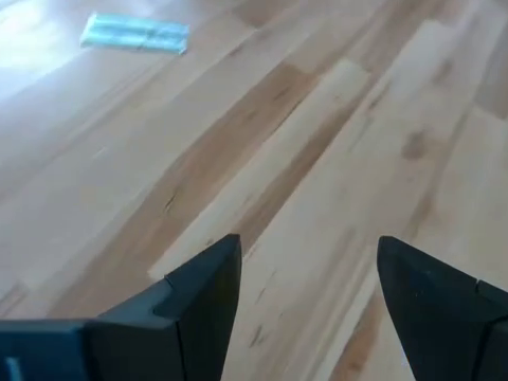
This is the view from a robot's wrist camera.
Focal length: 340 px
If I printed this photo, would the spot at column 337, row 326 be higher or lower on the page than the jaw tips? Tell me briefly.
The spot at column 337, row 326 is lower in the photo.
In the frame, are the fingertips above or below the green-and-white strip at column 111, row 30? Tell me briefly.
The fingertips appear below the green-and-white strip at column 111, row 30 in the frame.
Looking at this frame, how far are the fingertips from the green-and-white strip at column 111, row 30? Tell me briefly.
Measured from the fingertips, the green-and-white strip at column 111, row 30 is 31.4 cm away.
